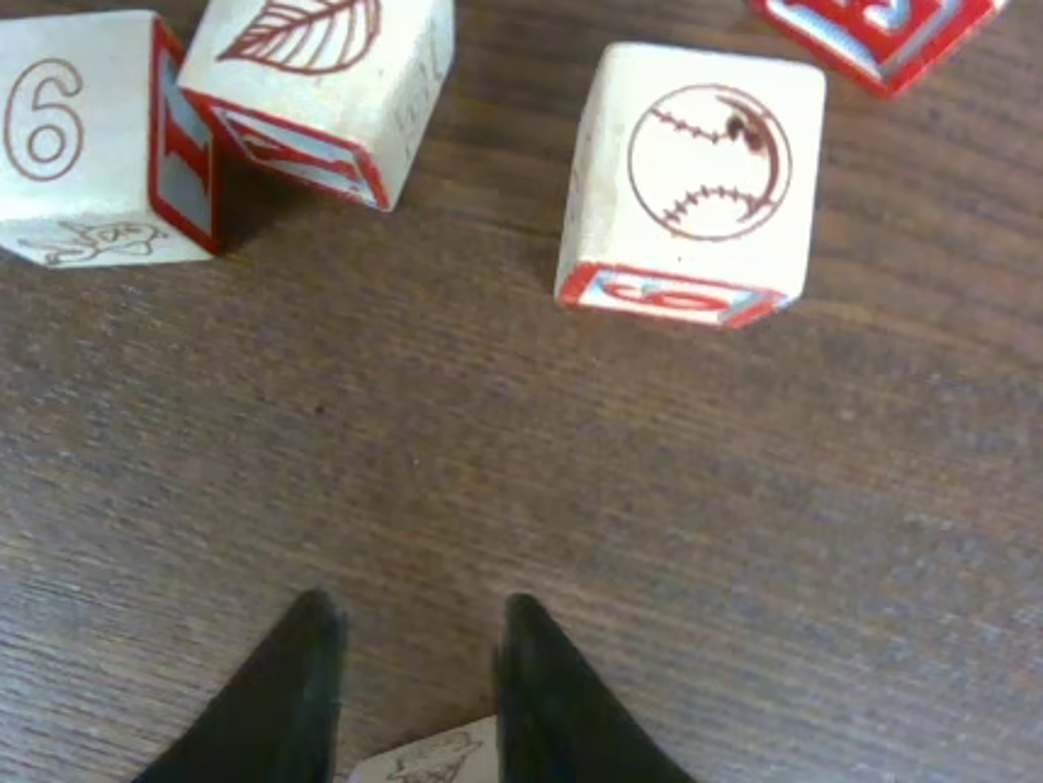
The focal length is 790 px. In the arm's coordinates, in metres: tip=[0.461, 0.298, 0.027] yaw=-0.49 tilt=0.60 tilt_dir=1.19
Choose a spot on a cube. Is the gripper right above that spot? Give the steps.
Cube: pixel (76, 183)
Spot straight below the gripper: (430, 592)
Gap right in the image ≈ -0.048 m
Gap up in the image ≈ 0.060 m
Image right, in the arm's axes = (cos(yaw), sin(yaw)) = (cos(-0.49), sin(-0.49)) = (0.882, -0.471)
Image up, in the arm's axes = (-sin(yaw), cos(yaw)) = (0.471, 0.882)
Move = gap right * image right + gap up * image up = -0.048 * (0.882, -0.471) + 0.060 * (0.471, 0.882) = (-0.014, 0.076) m
Goal = tip + move = (0.461, 0.298) + (-0.014, 0.076) = (0.447, 0.374) m
Length of the move = sqrt((-0.014)^2 + 0.076^2) = 0.077 m
Lined up (within 0.02 m)? 0.077 >= 0.02, so no
